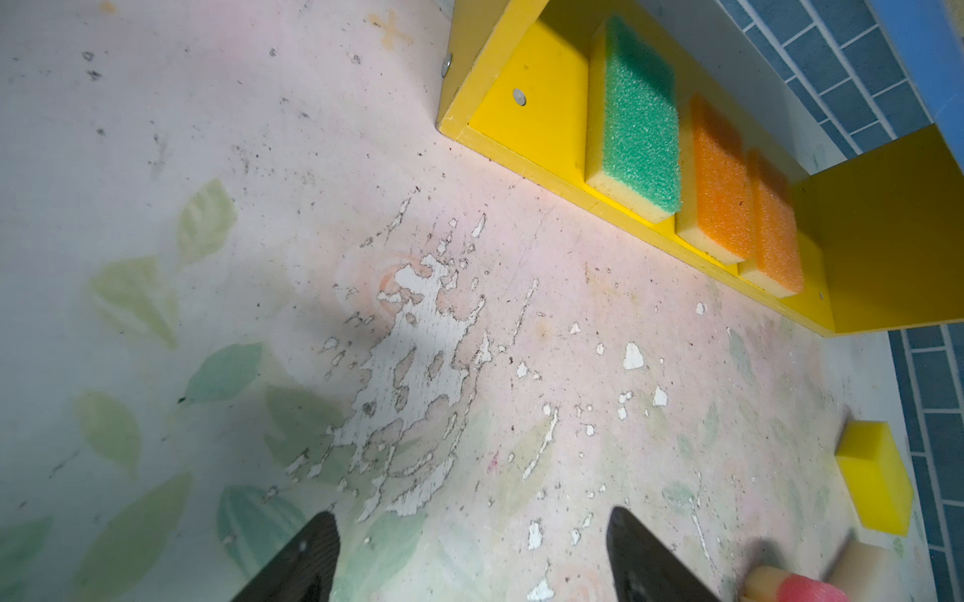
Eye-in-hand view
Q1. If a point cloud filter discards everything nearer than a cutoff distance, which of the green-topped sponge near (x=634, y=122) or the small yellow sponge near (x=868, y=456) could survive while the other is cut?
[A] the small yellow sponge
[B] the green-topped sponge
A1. A

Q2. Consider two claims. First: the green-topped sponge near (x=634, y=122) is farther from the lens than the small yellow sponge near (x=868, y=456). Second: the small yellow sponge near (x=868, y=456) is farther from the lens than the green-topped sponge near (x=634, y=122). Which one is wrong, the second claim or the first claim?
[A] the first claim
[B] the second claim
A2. A

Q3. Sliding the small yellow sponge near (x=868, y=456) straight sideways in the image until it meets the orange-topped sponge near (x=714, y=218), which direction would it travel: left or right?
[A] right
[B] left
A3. B

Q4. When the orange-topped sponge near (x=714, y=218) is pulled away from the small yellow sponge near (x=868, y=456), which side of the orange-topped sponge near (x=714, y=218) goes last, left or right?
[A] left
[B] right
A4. B

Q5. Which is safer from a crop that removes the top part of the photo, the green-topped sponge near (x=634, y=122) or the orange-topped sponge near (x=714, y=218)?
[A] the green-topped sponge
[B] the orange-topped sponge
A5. B

